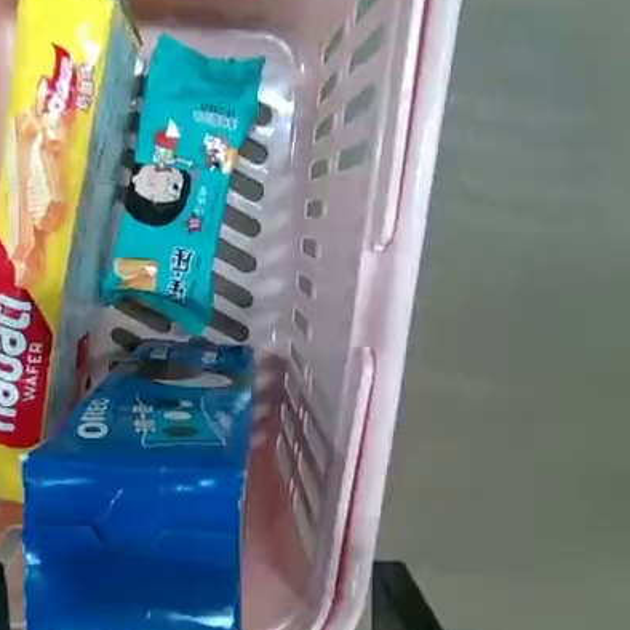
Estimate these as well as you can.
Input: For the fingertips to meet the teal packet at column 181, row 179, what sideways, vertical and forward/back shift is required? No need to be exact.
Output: 1 centimetre to the left / 12 centimetres up / 13 centimetres forward
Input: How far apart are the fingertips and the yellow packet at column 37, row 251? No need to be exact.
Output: 13 centimetres
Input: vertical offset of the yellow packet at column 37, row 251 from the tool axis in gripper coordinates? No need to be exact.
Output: 8 centimetres up
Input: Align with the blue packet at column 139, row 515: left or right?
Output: Left
